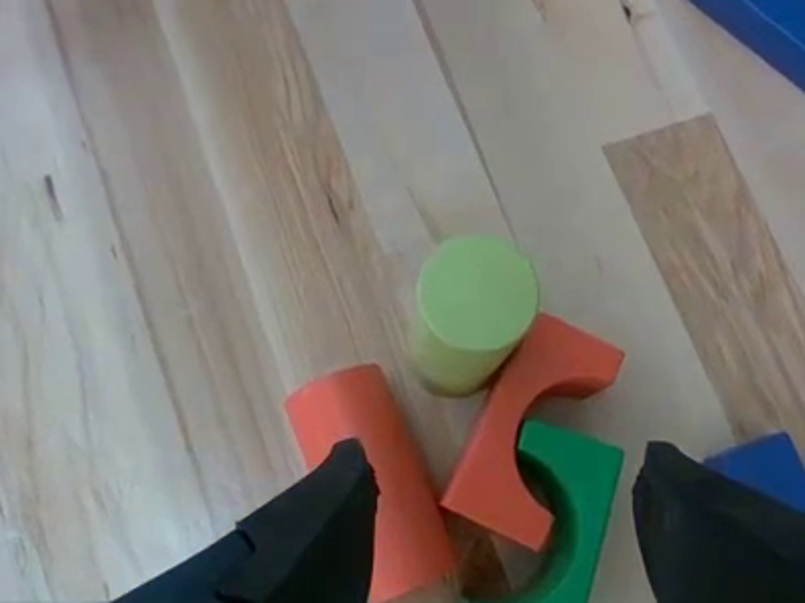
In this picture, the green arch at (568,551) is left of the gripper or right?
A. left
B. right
B.
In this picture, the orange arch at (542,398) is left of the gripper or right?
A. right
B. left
A.
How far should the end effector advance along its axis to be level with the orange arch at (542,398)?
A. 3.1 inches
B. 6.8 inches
A.
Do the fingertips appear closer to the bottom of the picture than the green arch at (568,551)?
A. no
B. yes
A.
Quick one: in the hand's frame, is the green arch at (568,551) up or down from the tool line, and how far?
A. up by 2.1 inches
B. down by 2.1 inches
B.
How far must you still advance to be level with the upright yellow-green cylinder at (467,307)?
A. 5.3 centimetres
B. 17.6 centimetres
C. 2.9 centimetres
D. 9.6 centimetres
A.
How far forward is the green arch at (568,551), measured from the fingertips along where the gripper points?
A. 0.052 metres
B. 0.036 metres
A.
